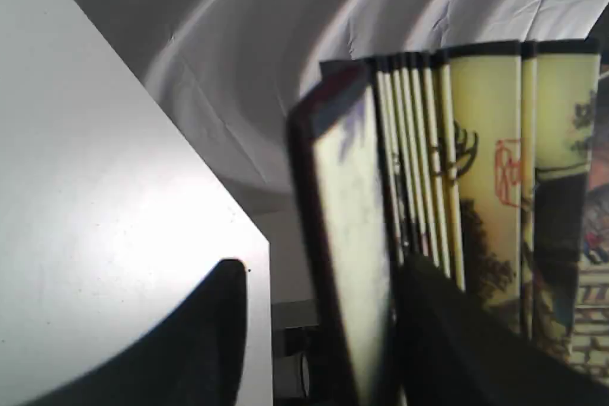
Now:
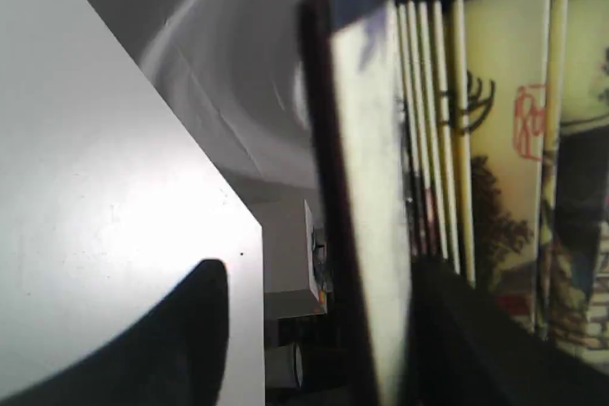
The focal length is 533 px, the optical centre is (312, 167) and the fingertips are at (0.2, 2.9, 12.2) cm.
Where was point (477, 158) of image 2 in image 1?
[466, 201]
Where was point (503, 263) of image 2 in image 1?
[491, 299]
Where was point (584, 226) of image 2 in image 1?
[563, 264]
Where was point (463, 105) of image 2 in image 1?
[452, 158]
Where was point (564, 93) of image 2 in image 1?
[538, 146]
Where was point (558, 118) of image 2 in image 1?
[533, 169]
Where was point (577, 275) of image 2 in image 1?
[558, 310]
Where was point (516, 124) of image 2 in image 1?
[496, 174]
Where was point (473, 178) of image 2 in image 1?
[462, 222]
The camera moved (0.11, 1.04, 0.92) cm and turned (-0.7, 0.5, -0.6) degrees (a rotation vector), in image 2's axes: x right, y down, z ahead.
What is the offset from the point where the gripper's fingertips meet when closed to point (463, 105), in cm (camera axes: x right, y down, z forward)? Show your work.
Match in image 1: (452, 158)
Lens distortion: small
Corrected for the turn = (452, 158) rotated by (0.7, -0.5, 0.6) degrees = (447, 153)
Parallax in y = 153 - 105 = 48 px
Pixels from centre = 153 - 167 = -14 px
Depth = (focal length · move down - pixels from centre · move ahead) / parallax = (533 · 1.04 - (-14) · 0.92) / 48 = (554.32 - (-12.88)) / 48 = 567.2 / 48 = 11.8 cm
Right of the camera = (x - centre x) · depth / focal length = (463 - 312) · 11.8 / 533 = 3.3 cm
Down from the camera = (y - centre y) · depth / focal length = (105 - 167) · 11.8 / 533 = -1.4 cm
Offset = (right, down, depth) - fingertips = (3.3, -1.4, 11.8) - (0.2, 2.9, 12.2) = (3.1, -4.3, -0.4) cm
Is that point where the fingertips would close? no
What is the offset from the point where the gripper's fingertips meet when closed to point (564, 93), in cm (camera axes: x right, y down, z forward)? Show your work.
Match in image 1: (538, 146)
Lens distortion: small
Corrected for the turn = (538, 146) rotated by (0.7, -0.5, 0.6) degrees = (533, 142)
Parallax in y = 142 - 93 = 49 px
Pixels from centre = 142 - 167 = -25 px
Depth = (focal length · move down - pixels from centre · move ahead) / parallax = (533 · 1.04 - (-25) · 0.92) / 49 = (554.32 - (-23)) / 49 = 577.32 / 49 = 11.8 cm
Right of the camera = (x - centre x) · depth / focal length = (564 - 312) · 11.8 / 533 = 5.6 cm
Down from the camera = (y - centre y) · depth / focal length = (93 - 167) · 11.8 / 533 = -1.6 cm
Offset = (right, down, depth) - fingertips = (5.6, -1.6, 11.8) - (0.2, 2.9, 12.2) = (5.4, -4.5, -0.4) cm
Is that point where the fingertips would close? no
